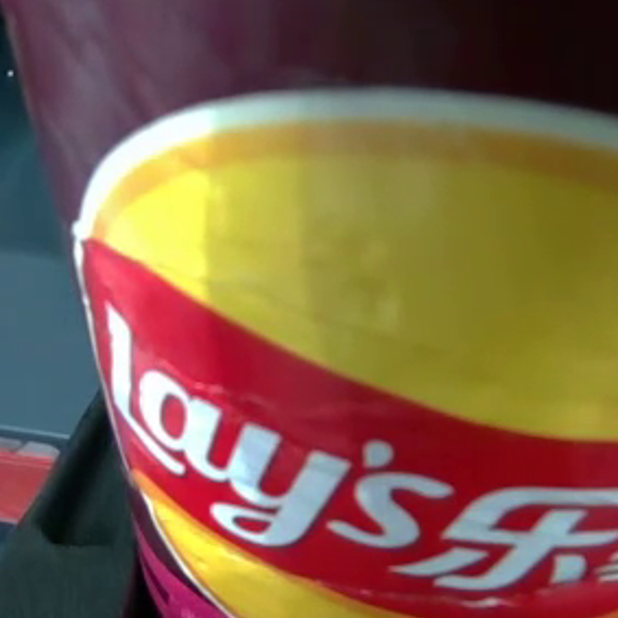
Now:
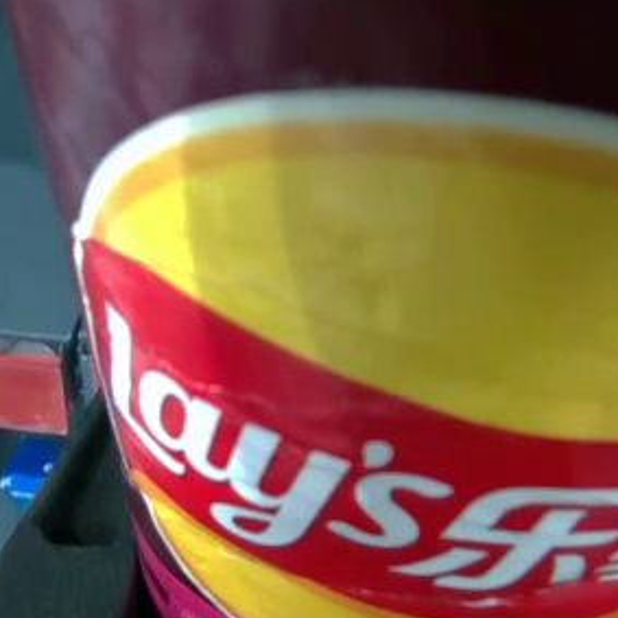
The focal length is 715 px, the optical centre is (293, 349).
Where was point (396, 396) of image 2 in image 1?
on the gripper
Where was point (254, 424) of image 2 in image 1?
on the gripper
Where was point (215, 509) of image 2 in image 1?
on the gripper
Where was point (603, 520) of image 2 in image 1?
on the gripper
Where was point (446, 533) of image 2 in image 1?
on the gripper
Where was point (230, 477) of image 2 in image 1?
on the gripper
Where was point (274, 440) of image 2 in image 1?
on the gripper
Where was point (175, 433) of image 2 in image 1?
on the gripper
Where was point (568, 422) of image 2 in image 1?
on the gripper
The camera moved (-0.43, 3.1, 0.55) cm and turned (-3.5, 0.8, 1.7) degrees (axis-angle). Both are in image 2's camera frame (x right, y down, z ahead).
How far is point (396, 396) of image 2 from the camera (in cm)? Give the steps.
Match in image 1: it moves with the camera, so can't triangulate
Depth by eye ≈ 5.0 cm
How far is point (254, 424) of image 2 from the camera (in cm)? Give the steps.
Match in image 1: it moves with the camera, so can't triangulate
Depth by eye ≈ 5.5 cm
